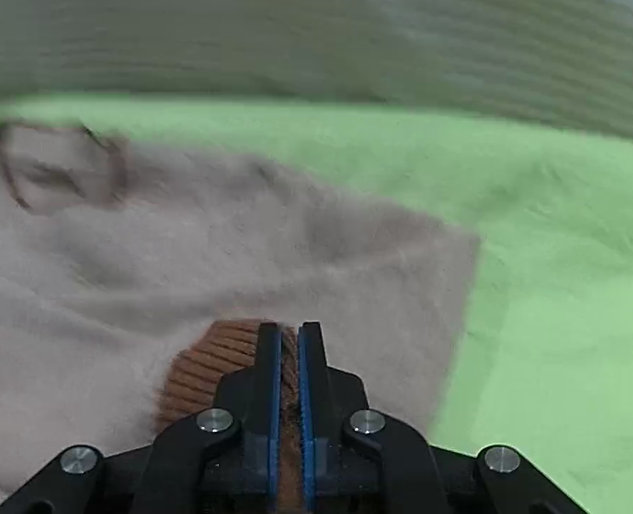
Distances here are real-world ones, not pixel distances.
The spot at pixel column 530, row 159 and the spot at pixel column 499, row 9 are 87 mm apart.
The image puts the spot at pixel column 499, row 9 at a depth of 189 mm.
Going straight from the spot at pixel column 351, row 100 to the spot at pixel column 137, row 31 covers 143 mm.
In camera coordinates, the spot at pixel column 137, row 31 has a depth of 234 mm.
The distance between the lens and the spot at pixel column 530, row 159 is 229 mm.
